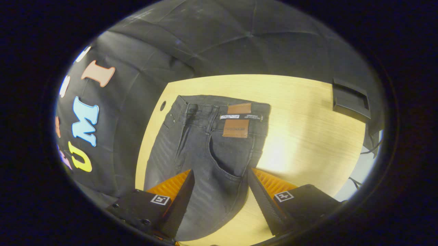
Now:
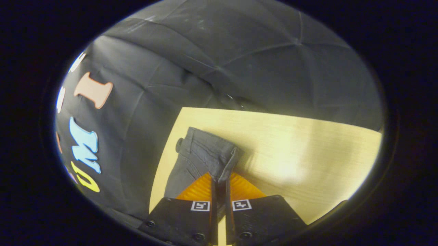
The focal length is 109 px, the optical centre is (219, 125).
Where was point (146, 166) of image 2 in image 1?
[137, 132]
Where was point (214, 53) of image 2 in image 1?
[192, 45]
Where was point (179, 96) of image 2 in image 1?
[167, 76]
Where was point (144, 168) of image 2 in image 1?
[135, 134]
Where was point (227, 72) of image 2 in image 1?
[201, 58]
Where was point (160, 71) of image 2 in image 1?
[154, 58]
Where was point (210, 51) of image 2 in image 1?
[190, 44]
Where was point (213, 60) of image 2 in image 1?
[192, 50]
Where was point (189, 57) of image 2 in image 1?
[175, 48]
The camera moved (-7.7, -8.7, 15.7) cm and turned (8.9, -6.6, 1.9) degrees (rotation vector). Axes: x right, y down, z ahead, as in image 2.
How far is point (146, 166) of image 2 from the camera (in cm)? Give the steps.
Same point in image 1: (137, 132)
Lens distortion: too large to triangulate
Depth by eye ≈ 45.3 cm
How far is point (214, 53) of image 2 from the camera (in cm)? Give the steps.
Same point in image 1: (192, 45)
Lens distortion: too large to triangulate
Depth by eye ≈ 29.9 cm
